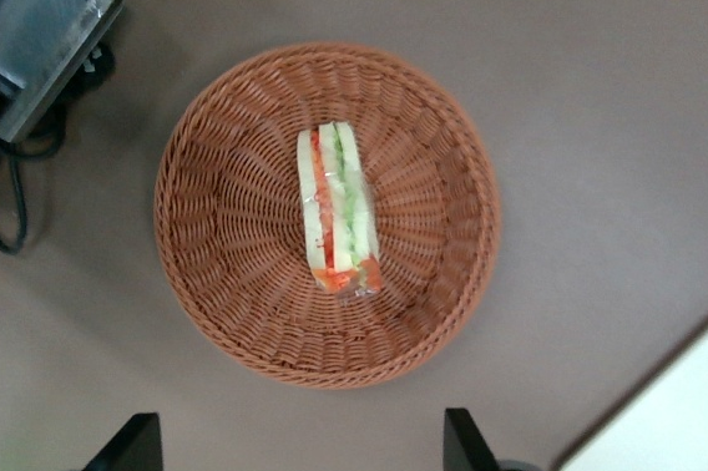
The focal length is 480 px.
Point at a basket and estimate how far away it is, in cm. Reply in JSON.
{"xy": [234, 327], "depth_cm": 44.7}
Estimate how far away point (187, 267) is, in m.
0.434
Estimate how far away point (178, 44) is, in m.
0.443
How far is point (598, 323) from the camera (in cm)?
46.3
